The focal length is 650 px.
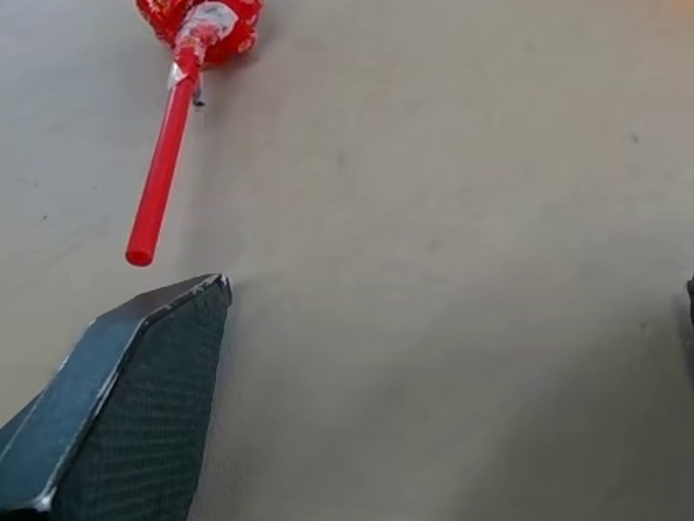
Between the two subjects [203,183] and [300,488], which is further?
[203,183]

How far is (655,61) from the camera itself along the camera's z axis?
13.6cm

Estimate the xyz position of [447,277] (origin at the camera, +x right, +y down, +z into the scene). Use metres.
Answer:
(0.017, 0.003, 0.106)

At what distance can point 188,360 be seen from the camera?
0.085 m

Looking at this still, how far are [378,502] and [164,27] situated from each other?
0.106m

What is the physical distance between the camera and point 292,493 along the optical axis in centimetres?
8.7

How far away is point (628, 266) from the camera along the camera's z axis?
0.104 m

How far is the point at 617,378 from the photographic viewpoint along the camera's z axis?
9.2 cm

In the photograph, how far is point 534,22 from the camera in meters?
0.150

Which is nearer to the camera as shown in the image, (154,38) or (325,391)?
(325,391)

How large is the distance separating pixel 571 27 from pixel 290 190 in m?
0.080

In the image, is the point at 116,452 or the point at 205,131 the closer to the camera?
the point at 116,452

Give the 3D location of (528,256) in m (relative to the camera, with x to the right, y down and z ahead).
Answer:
(0.030, -0.001, 0.107)

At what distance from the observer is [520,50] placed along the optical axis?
0.143 m

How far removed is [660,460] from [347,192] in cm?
6.8

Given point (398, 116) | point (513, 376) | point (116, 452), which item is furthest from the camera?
point (398, 116)

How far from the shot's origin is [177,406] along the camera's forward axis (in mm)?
81

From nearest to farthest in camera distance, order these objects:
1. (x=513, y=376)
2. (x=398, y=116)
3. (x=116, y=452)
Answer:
(x=116, y=452) < (x=513, y=376) < (x=398, y=116)

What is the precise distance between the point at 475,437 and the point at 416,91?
0.253ft

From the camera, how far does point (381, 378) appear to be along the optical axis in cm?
9.6

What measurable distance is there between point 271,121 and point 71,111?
0.045 meters

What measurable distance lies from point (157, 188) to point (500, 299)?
0.058m

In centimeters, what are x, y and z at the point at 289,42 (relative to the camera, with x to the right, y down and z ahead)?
(-1.3, -5.2, 15.3)
